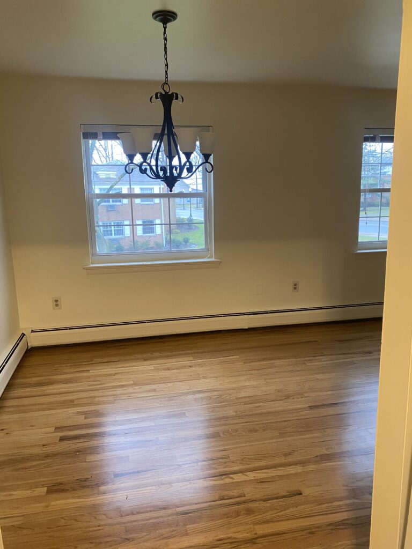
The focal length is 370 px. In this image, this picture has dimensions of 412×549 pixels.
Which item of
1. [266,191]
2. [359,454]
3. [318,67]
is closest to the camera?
[359,454]

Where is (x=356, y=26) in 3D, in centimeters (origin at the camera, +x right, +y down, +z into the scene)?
(92, -151, 228)

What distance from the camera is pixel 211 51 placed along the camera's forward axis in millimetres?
2609

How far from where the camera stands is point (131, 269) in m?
3.58

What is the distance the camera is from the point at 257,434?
2.19m

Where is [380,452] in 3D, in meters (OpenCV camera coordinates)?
(0.46, 0.47, 0.99)

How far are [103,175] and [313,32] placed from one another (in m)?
2.08

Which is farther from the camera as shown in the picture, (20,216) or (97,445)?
(20,216)

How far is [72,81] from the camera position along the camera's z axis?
3203mm

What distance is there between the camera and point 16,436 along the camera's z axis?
7.27 ft

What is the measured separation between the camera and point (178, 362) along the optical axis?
125 inches

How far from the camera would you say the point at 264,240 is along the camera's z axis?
150 inches

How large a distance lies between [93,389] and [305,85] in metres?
3.29

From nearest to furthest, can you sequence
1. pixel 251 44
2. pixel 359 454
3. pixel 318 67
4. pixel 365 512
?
pixel 365 512, pixel 359 454, pixel 251 44, pixel 318 67

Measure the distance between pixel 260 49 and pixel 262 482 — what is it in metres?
2.69

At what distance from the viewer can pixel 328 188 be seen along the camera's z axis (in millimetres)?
3857

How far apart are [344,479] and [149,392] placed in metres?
1.39

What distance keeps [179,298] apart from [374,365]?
185 centimetres

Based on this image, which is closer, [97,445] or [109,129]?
[97,445]

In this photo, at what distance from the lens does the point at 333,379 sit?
2.83 metres

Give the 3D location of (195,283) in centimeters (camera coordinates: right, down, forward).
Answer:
(-10, 9, 375)

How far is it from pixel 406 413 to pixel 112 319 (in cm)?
309
